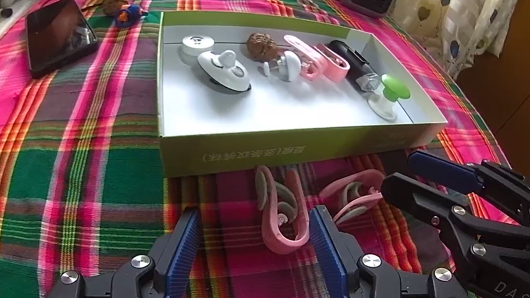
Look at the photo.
Find the true width of the walnut at pixel 262,48. I need it in millimetres. A rough figure will do. Format: JSON
=> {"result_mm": 25}
In this picture, how far from the camera is the walnut at pixel 262,48 in millimetres? A rough figure will do. Format: JSON
=> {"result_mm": 208}
Guess how far the dark phone at pixel 59,35 is from the lens. I need it in millimetres. A rough figure will do. Format: JSON
=> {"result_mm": 184}
